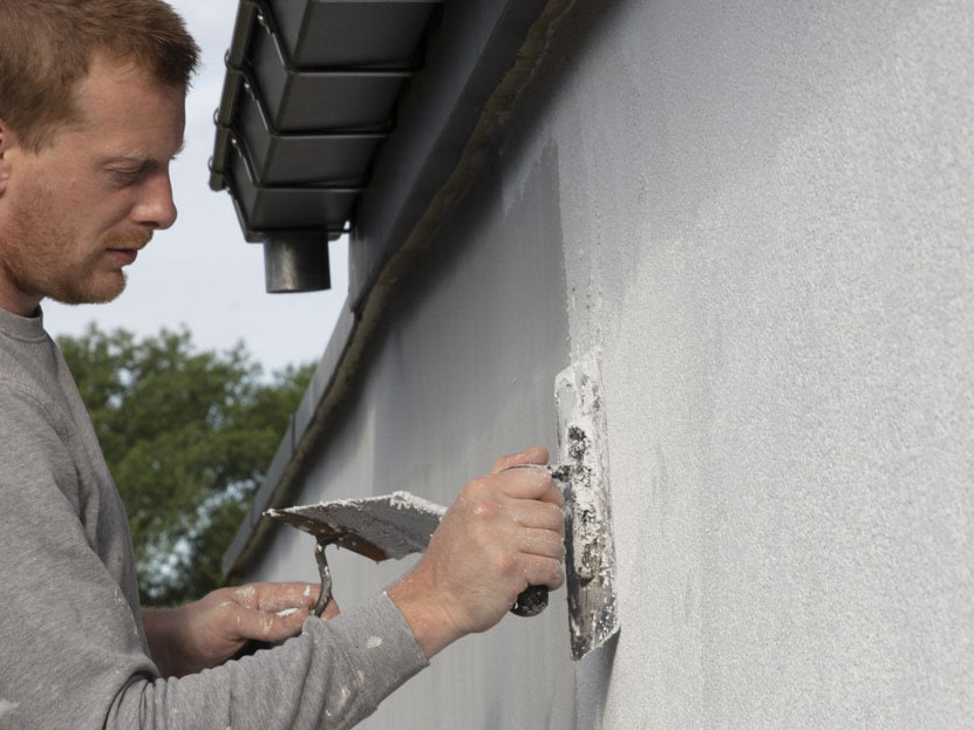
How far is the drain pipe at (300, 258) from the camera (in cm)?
478.9
